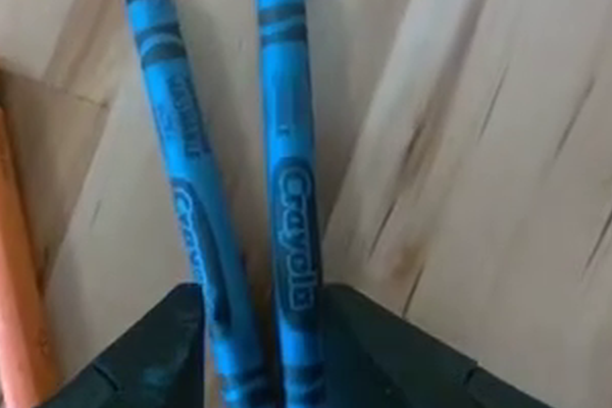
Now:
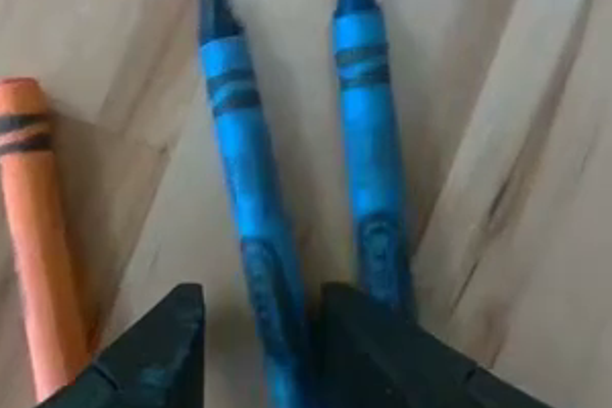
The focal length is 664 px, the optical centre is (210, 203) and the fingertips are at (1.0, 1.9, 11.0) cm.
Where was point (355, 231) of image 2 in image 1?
[273, 174]
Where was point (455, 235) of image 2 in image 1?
[374, 177]
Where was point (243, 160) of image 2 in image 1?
[169, 107]
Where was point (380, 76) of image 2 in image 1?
[298, 33]
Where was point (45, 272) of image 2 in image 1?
out of view
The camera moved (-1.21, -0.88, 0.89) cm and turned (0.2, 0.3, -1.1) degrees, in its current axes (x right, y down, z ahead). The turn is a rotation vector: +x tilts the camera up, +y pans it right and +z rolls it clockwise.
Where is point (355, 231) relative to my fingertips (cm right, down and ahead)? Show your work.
In image 1: (273, 174)
Lens distortion: small
With the camera's turn undone = (273, 174) rotated by (-0.2, -0.3, 1.1) degrees = (270, 178)
Shift in x = 270 − 355 = -85 px
Pixels from centre = 270 − 210 = 60 px
Depth = (focal length × move right − pixels from centre × move ahead) ÷ shift = (664 × (-1.21) − 60 × 0.89) ÷ (-85) = (-803.44 − 53.4) ÷ (-85) = -856.84 ÷ (-85) = 10.1 cm
Right of the camera = (x − centre x) × depth ÷ focal length = (355 − 210) × 10.1 ÷ 664 = 2.2 cm
Down from the camera = (y − centre y) × depth ÷ focal length = (231 − 203) × 10.1 ÷ 664 = 0.4 cm
From the fingertips = (right, down, depth) − fingertips = (2.2, 0.4, 10.1) − (1.0, 1.9, 11.0) = (1.2, -1.5, -0.9) cm
Between the fingers? maybe
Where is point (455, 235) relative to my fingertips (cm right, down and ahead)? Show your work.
In image 1: (374, 177)
Lens distortion: small
With the camera's turn undone = (374, 177) rotated by (-0.2, -0.3, 1.1) degrees = (371, 182)
Shift in x = 371 − 455 = -84 px
Pixels from centre = 371 − 210 = 161 px
Depth = (focal length × move right − pixels from centre × move ahead) ÷ shift = (664 × (-1.21) − 161 × 0.89) ÷ (-84) = (-803.44 − 143.29) ÷ (-84) = -946.73 ÷ (-84) = 11.3 cm
Right of the camera = (x − centre x) × depth ÷ focal length = (455 − 210) × 11.3 ÷ 664 = 4.2 cm
Down from the camera = (y − centre y) × depth ÷ focal length = (235 − 203) × 11.3 ÷ 664 = 0.5 cm
From the fingertips = (right, down, depth) − fingertips = (4.2, 0.5, 11.3) − (1.0, 1.9, 11.0) = (3.2, -1.4, 0.3) cm
Between the fingers? maybe
